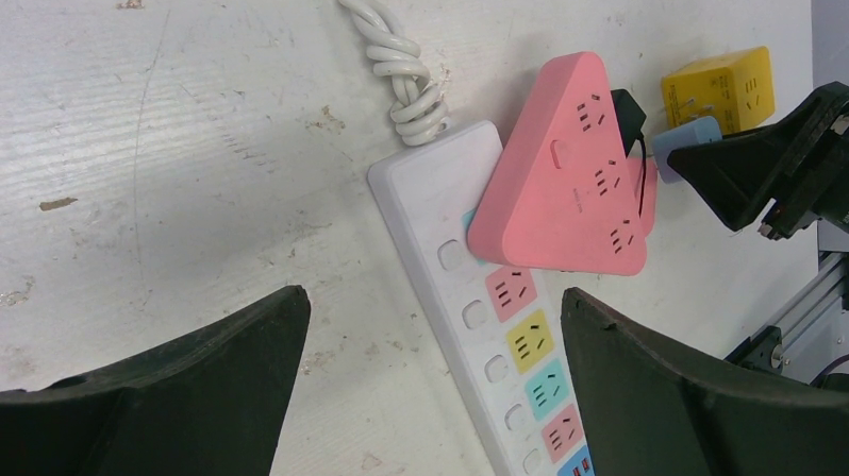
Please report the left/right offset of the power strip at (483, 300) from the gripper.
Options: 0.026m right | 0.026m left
0.026m right
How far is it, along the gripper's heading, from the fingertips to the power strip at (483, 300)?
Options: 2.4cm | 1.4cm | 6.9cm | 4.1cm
6.9cm
